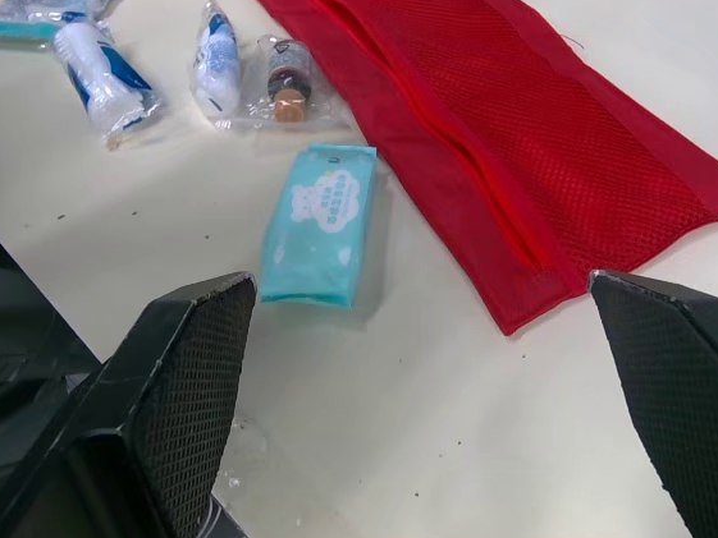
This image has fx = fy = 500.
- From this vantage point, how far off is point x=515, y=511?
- 20cm
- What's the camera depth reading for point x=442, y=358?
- 23cm
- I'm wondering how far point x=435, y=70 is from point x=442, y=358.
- 20cm
